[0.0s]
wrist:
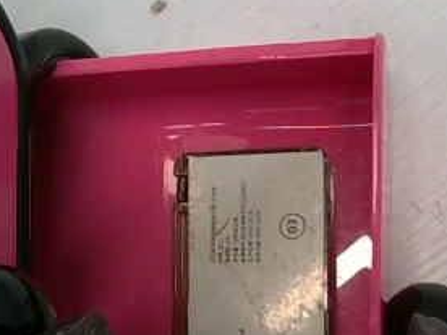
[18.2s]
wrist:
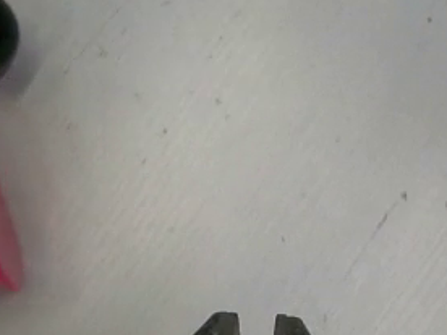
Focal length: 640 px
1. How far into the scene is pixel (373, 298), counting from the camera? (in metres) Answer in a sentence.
Along the camera's viewing axis, pixel (373, 298) is 0.249 m out.
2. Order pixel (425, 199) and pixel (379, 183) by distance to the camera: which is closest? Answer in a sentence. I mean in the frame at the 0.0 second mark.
Of pixel (425, 199) and pixel (379, 183), the camera is closer to pixel (379, 183).
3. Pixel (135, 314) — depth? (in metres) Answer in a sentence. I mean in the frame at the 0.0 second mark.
From where the picture was taken, pixel (135, 314) is about 0.223 m away.
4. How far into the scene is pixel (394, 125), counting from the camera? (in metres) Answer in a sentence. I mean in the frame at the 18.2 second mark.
The distance from the camera to pixel (394, 125) is 0.258 m.
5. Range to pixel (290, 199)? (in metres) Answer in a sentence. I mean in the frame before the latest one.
Relative to the camera, pixel (290, 199) sits at a depth of 0.201 m.
